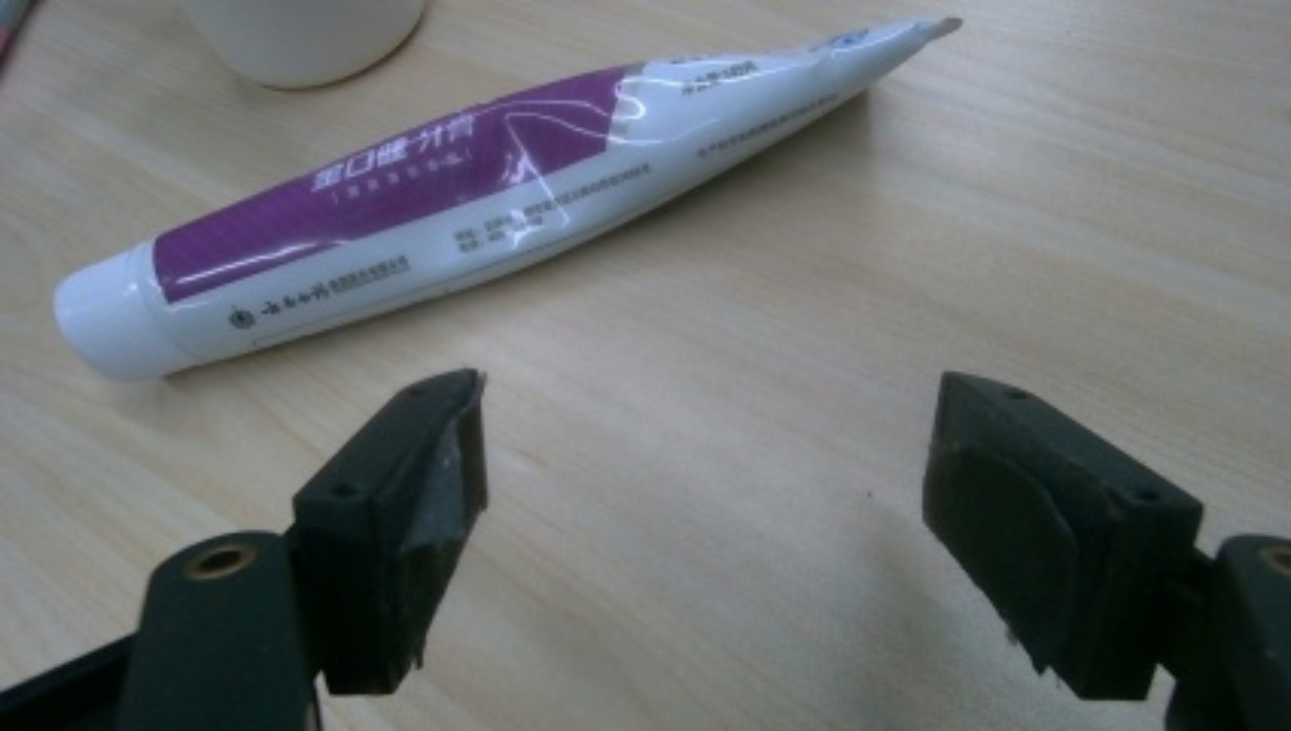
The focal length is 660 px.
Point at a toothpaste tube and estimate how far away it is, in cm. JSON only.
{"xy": [455, 184], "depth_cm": 14.4}
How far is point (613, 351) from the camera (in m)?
0.146
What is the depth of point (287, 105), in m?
0.205
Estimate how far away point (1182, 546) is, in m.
0.062
